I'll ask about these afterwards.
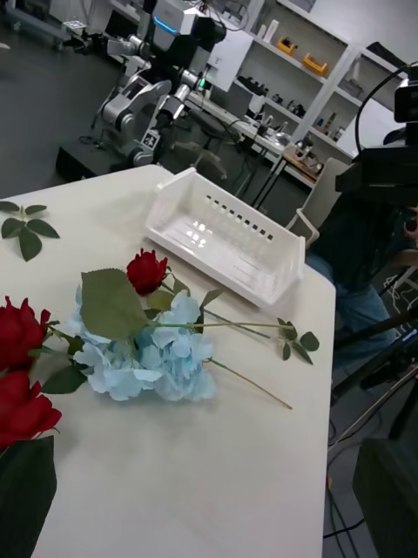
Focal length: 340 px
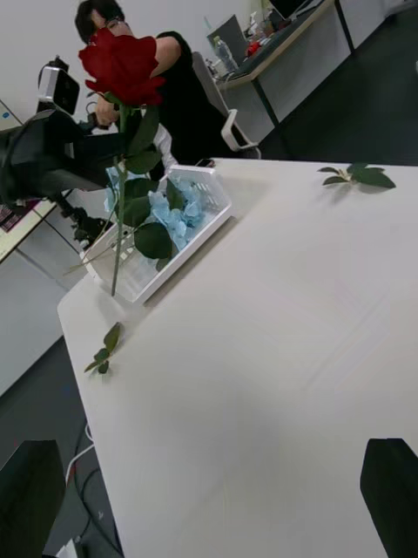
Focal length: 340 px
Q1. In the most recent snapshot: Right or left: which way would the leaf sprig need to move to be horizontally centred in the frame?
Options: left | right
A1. left

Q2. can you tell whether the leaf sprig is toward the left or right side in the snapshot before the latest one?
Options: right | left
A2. left

